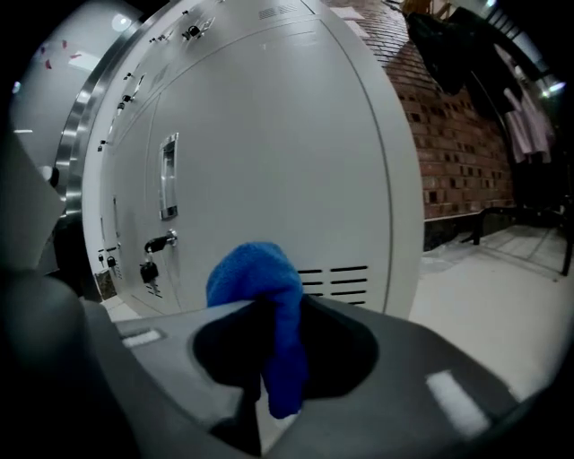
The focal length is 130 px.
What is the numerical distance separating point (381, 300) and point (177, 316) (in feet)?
0.456

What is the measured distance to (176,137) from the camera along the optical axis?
0.121 metres

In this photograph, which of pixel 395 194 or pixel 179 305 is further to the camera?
pixel 179 305

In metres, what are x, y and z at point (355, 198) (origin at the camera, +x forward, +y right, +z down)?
(0.089, 0.048, -0.021)

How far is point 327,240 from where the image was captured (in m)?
0.097

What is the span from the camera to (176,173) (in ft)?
0.411

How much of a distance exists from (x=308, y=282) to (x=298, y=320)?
3.0 cm

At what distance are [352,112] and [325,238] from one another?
10.2 cm

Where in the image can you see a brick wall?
[457, 151]

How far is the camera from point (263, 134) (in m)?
0.098

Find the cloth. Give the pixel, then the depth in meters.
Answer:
(251, 274), 0.085 meters

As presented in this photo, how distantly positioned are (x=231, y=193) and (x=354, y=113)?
12.1cm

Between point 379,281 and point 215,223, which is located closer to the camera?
point 379,281

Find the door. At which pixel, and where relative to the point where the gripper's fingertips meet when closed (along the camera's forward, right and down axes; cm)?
[295, 134], offset (-1.3, 1.3, -12.6)

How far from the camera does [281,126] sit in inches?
3.73

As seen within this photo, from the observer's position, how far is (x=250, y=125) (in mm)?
100

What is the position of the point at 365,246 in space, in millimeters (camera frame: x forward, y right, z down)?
(91, 57, 13)

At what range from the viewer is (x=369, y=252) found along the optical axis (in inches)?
3.58

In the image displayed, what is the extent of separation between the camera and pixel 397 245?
0.085 meters

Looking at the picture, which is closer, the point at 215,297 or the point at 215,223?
the point at 215,297
